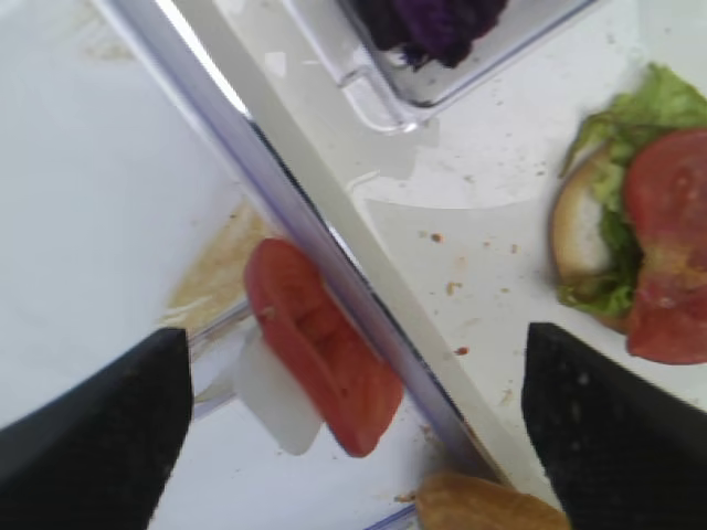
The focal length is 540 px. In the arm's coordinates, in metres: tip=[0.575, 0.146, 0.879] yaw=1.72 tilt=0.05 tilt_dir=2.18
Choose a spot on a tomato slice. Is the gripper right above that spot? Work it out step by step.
Tomato slice: at (351, 387)
Where the gripper would land: (345, 246)
Gap right in the picture ≈ 0.001 m
Gap up in the picture ≈ -0.041 m
Picture right, in the arm's axes = (cos(yaw), sin(yaw)) = (cos(1.72), sin(1.72)) = (-0.149, 0.989)
Picture up, in the arm's axes = (-sin(yaw), cos(yaw)) = (-0.989, -0.149)
Move = gap right × picture right + gap up × picture up = 0.001 × (-0.149, 0.989) + (-0.041) × (-0.989, -0.149) = (0.040, 0.007) m
New position = tip + move = (0.575, 0.146) + (0.040, 0.007) = (0.615, 0.153) m
Length of the move = √(0.040² + 0.007²) = 0.041 m
Lined up (within 0.02 m)? 0.041 ≥ 0.02, so no
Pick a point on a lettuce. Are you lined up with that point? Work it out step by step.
Lettuce: at (666, 105)
Where the gripper would land: (345, 246)
Gap right in the picture ≈ 0.110 m
Gap up in the picture ≈ 0.046 m
Picture right, in the arm's axes = (cos(yaw), sin(yaw)) = (cos(1.72), sin(1.72)) = (-0.149, 0.989)
Picture up, in the arm's axes = (-sin(yaw), cos(yaw)) = (-0.989, -0.149)
Move = gap right × picture right + gap up × picture up = 0.110 × (-0.149, 0.989) + 0.046 × (-0.989, -0.149) = (-0.062, 0.102) m
New position = tip + move = (0.575, 0.146) + (-0.062, 0.102) = (0.513, 0.248) m
Length of the move = √((-0.062)² + 0.102²) = 0.119 m
Lined up (within 0.02 m)? 0.119 ≥ 0.02, so no
